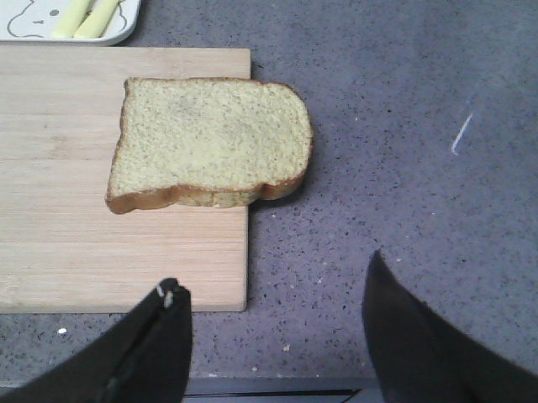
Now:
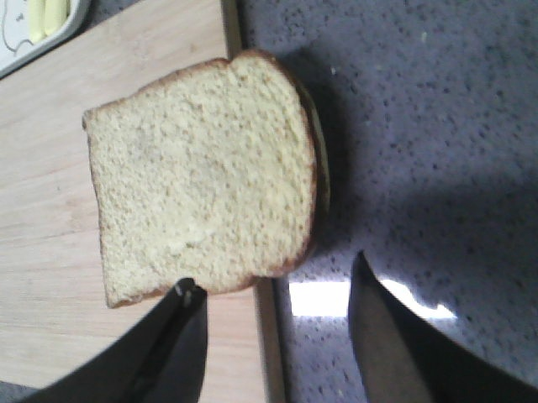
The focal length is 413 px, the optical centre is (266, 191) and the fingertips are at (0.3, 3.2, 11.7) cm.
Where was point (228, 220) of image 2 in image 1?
[250, 153]
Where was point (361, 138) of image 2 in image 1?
[319, 152]
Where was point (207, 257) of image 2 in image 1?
[228, 171]
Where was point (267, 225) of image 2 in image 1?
[278, 160]
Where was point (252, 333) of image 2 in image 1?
[240, 234]
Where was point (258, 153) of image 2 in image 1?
[277, 125]
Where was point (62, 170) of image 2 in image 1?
[57, 115]
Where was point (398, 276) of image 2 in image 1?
[336, 219]
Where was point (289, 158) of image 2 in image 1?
[297, 132]
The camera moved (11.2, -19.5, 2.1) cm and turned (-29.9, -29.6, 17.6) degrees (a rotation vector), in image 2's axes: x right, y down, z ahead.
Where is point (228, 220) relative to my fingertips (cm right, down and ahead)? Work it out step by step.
Match in image 1: (250, 153)
Lens distortion: small
With the camera's turn undone = (250, 153) rotated by (29.9, 29.6, -17.6) degrees = (446, -157)
Shift in y = -157 - 220 = -377 px
Pixels from centre = -157 - 191 = -348 px
Depth = (focal length * move down - pixels from centre * move ahead) / shift = (413 * (-19.5) - (-348) * 2.1) / (-377) = (-8053.5 - (-730.8)) / (-377) = -7322.7 / (-377) = 19.4 cm
Right of the camera = (x - centre x) * depth / focal length = (228 - 266) * 19.4 / 413 = -1.8 cm
Down from the camera = (y - centre y) * depth / focal length = (220 - 191) * 19.4 / 413 = 1.4 cm
From the fingertips = (right, down, depth) - fingertips = (-1.8, 1.4, 19.4) - (0.3, 3.2, 11.7) = (-2.1, -1.8, 7.7) cm
If I closed now, would that point be between the fingertips? no
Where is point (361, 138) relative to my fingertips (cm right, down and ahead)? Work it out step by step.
Match in image 1: (319, 152)
Lens distortion: small
With the camera's turn undone = (319, 152) rotated by (29.9, 29.6, -17.6) degrees = (561, -224)
Shift in y = -224 - 138 = -362 px
Pixels from centre = -224 - 191 = -415 px
Depth = (focal length * move down - pixels from centre * move ahead) / shift = (413 * (-19.5) - (-415) * 2.1) / (-362) = (-8053.5 - (-871.5)) / (-362) = -7182 / (-362) = 19.8 cm
Right of the camera = (x - centre x) * depth / focal length = (361 - 266) * 19.8 / 413 = 4.6 cm
Down from the camera = (y - centre y) * depth / focal length = (138 - 191) * 19.8 / 413 = -2.5 cm
From the fingertips = (right, down, depth) - fingertips = (4.6, -2.5, 19.8) - (0.3, 3.2, 11.7) = (4.3, -5.7, 8.1) cm
If I closed now, would that point be between the fingertips? no
